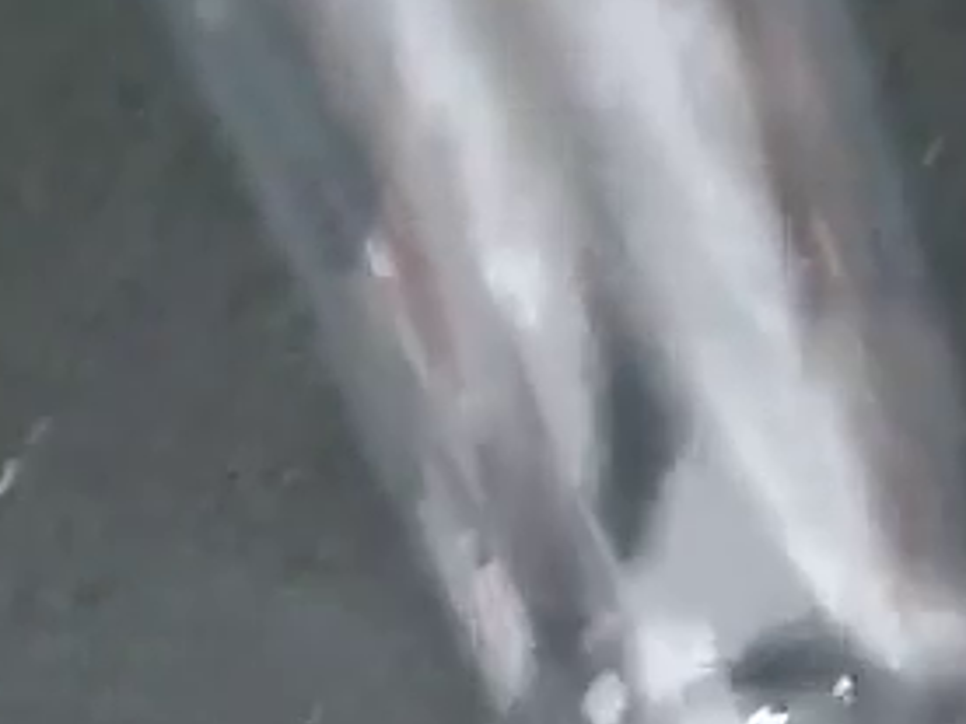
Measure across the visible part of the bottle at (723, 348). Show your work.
Actual size ≈ 5.0 cm
Endpoints: (396, 502), (918, 257)
Size in the image = √((918 − 396)² + (502 − 257)²) = 577 px
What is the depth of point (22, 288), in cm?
13.6
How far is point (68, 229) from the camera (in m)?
0.133
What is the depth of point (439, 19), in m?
0.117
